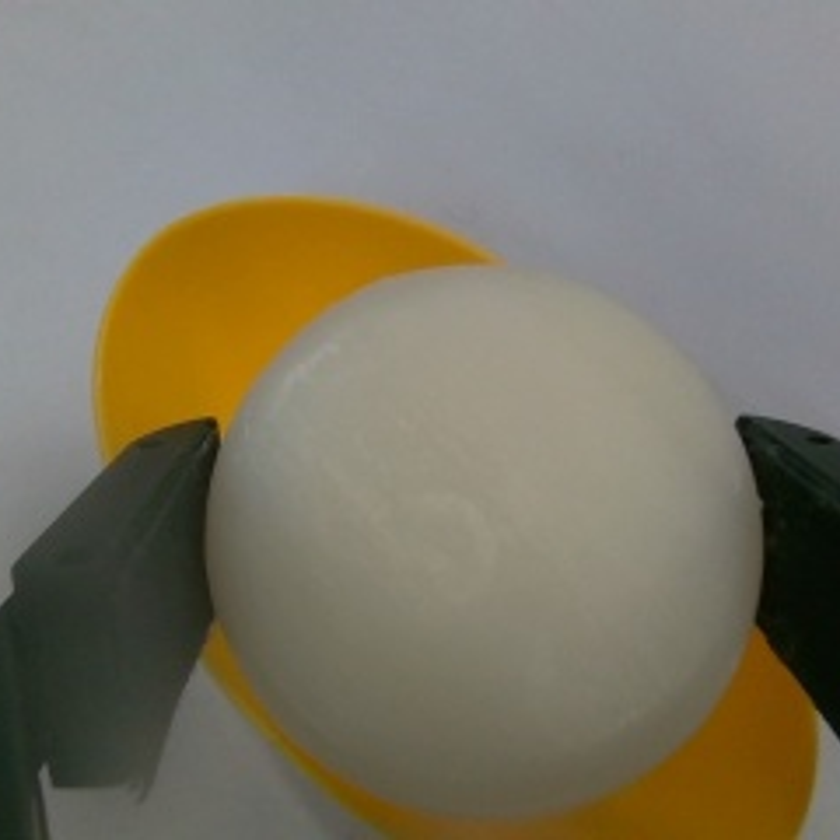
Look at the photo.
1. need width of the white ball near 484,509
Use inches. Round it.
2 inches wide.
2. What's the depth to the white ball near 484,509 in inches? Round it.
Its depth is about 3 inches.
